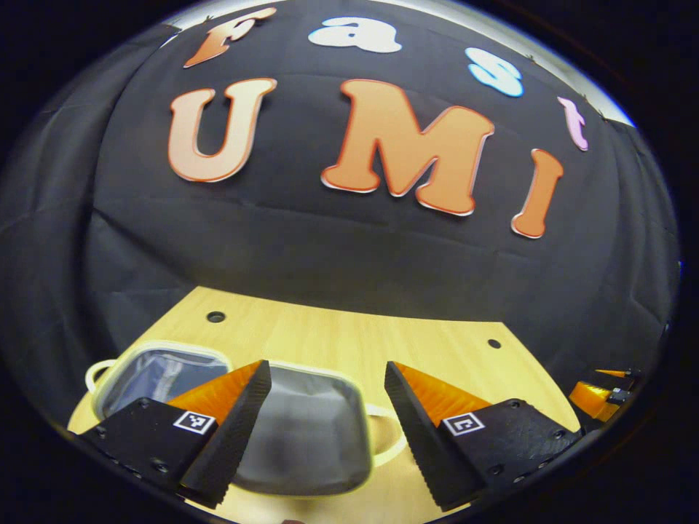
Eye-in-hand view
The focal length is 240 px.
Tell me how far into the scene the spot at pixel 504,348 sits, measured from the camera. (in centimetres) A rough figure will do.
The spot at pixel 504,348 sits about 61 cm away.

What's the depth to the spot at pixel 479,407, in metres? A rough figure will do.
That's 0.08 m.

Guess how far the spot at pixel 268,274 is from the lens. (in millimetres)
Roughly 627 mm.

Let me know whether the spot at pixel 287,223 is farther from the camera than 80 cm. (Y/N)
N.

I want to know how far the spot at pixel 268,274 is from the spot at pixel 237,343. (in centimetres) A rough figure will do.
24 cm

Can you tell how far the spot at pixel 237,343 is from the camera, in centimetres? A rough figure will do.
It's roughly 47 cm from the lens.

